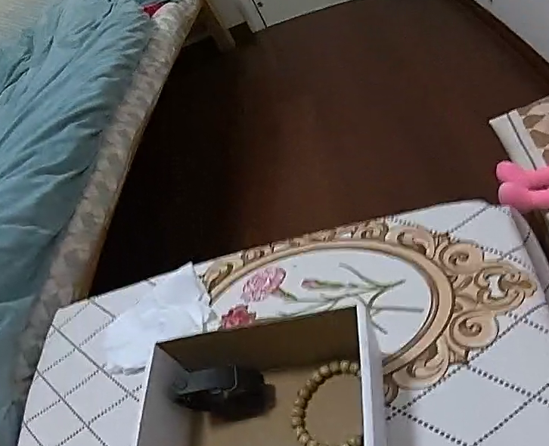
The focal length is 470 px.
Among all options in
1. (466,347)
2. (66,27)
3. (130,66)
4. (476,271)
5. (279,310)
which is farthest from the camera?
(66,27)

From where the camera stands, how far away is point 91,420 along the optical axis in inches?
16.96

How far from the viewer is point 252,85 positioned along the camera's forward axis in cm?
186.2

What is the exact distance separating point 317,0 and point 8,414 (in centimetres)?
231.1

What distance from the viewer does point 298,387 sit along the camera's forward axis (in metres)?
0.370

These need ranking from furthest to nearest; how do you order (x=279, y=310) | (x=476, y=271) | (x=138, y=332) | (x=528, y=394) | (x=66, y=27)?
1. (x=66, y=27)
2. (x=138, y=332)
3. (x=279, y=310)
4. (x=476, y=271)
5. (x=528, y=394)

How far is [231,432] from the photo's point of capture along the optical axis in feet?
1.191

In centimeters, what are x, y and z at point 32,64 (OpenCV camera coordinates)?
(-89.3, -66.4, 155.1)

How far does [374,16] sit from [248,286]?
1895mm

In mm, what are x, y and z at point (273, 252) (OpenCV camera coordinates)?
(-1, 31, 494)

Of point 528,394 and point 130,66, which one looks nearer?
point 528,394

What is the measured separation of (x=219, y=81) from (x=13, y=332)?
168.9cm

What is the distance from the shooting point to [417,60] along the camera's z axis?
1.568m

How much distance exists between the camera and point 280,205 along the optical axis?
1260mm

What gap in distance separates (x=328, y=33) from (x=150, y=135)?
898 mm

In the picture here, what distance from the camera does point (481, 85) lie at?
1.340 m

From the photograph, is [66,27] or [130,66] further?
[66,27]

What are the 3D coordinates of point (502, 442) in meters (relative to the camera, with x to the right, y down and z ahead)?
(0.166, 0.147, 0.277)

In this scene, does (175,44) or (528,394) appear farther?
(175,44)

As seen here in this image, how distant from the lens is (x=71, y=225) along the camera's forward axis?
0.726m

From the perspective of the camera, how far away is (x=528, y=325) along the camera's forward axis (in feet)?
1.086

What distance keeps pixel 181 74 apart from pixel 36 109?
4.910 feet

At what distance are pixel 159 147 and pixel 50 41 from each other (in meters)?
0.619
